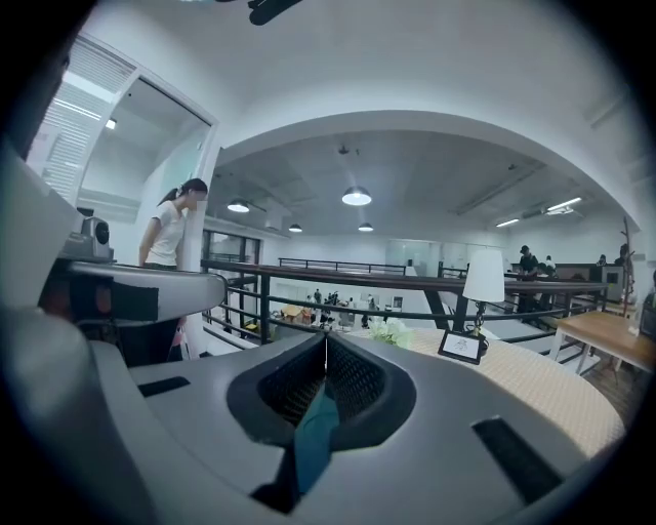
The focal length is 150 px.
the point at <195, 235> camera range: 104.5 centimetres
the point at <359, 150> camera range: 241.8 centimetres
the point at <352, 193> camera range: 231.5 centimetres
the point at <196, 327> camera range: 103.9 centimetres
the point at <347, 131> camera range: 102.1 centimetres
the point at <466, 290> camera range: 42.9 centimetres
